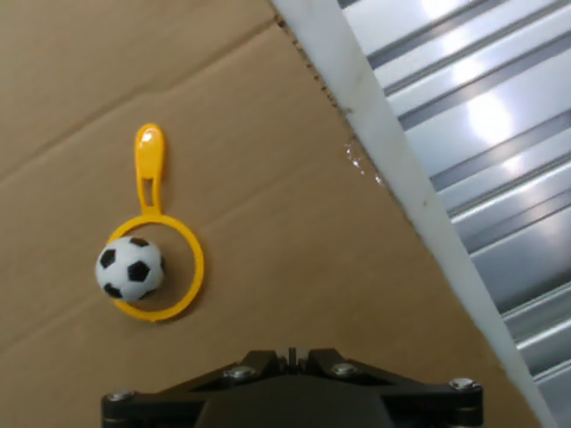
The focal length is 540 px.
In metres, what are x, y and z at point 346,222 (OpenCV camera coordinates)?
(0.035, 0.005, 0.302)

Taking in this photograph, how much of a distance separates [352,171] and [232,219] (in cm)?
7.4

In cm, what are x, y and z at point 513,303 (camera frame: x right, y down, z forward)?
(12.9, 5.1, 30.1)

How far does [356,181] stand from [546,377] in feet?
0.503

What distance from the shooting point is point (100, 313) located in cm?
31.6

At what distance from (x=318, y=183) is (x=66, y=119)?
0.151 meters

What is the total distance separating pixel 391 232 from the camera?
0.985ft

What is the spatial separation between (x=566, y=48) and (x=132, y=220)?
0.867 feet

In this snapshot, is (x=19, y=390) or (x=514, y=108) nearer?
(x=514, y=108)

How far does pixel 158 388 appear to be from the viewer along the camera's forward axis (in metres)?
0.312

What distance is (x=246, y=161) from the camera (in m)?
0.307

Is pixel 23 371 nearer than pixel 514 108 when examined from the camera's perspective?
No

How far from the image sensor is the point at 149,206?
31.2 cm

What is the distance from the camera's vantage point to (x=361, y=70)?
1.009 ft

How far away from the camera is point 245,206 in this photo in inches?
12.09

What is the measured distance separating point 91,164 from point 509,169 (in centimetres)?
24.0

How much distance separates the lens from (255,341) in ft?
1.008

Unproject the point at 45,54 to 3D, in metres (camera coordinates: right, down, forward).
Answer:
(-0.139, -0.093, 0.317)

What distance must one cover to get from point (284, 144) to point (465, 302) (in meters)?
0.136

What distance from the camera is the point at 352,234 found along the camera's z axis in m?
0.302
